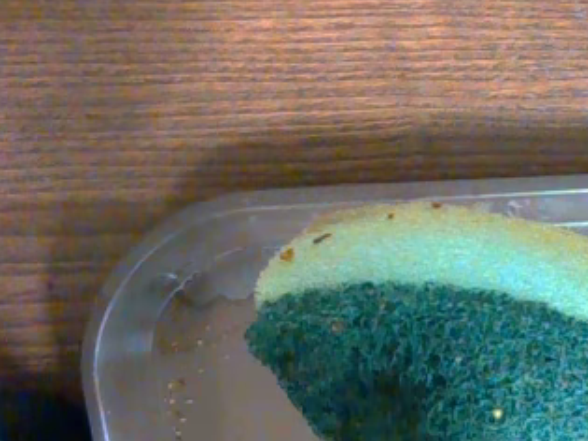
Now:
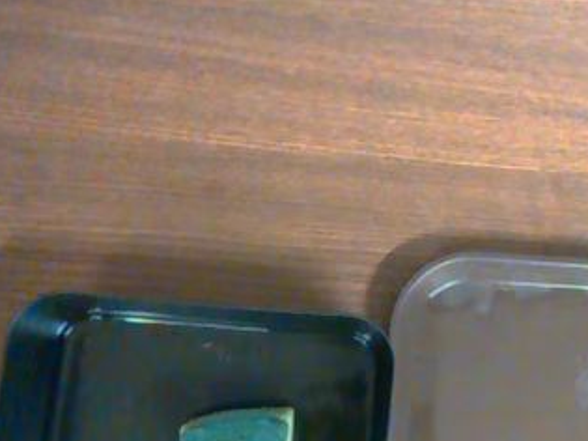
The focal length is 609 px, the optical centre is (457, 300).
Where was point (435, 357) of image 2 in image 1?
[218, 405]
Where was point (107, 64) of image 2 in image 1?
out of view
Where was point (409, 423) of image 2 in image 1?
out of view
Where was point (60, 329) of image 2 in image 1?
out of view
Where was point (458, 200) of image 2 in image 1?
[212, 54]
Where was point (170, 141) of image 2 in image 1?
out of view
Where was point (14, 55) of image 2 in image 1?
out of view
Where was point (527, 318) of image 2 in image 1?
hidden
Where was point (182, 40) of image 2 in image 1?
out of view
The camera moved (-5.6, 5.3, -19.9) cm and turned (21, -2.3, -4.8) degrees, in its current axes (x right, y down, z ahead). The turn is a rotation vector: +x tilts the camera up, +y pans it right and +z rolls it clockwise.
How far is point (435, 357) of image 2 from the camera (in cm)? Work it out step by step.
Same point in image 1: (218, 405)
Lens distortion: small
Corrected for the turn = (218, 405) rotated by (-21, 2.3, 4.8) degrees = (196, 635)
Shift in y = 635 - 357 = 278 px
Pixels from centre = 635 - 300 = 335 px
Depth = (focal length * move down - pixels from centre * move ahead) / shift = (609 * 5.3 - 335 * (-19.9)) / 278 = (3227.7 - (-6666.5)) / 278 = 9894.2 / 278 = 35.6 cm
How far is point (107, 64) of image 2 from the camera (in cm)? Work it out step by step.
Same point in image 1: out of view, so can't triangulate
Depth by eye ≈ 35.7 cm
